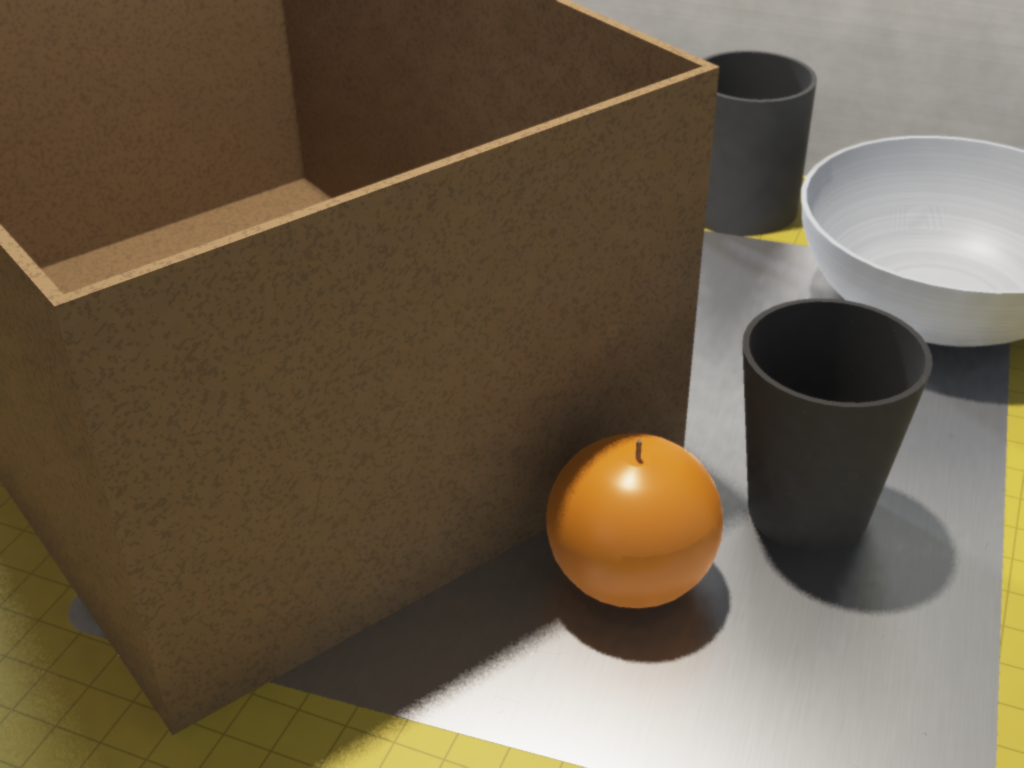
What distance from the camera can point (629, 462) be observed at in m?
0.566

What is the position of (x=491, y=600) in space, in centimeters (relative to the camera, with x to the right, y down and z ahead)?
(-1.0, 10.3, 60.2)

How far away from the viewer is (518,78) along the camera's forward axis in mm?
669

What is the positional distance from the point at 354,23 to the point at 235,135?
142 millimetres

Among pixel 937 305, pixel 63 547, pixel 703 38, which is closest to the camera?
pixel 63 547

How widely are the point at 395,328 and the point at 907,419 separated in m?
0.240

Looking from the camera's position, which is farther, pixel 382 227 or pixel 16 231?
pixel 16 231

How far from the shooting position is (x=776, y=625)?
1.929ft

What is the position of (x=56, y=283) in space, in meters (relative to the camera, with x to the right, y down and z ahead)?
(-0.295, -0.065, 0.823)

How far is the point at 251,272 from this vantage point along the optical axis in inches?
17.77

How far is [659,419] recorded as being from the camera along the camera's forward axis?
657 millimetres

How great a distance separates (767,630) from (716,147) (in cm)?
36.8

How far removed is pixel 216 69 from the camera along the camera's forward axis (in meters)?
0.847

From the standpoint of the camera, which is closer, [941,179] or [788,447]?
[788,447]

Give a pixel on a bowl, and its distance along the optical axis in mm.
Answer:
(924, 233), 837 mm

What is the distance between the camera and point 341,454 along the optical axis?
52.4cm

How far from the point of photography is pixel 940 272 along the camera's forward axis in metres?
0.820

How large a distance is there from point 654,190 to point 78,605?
33.2 centimetres
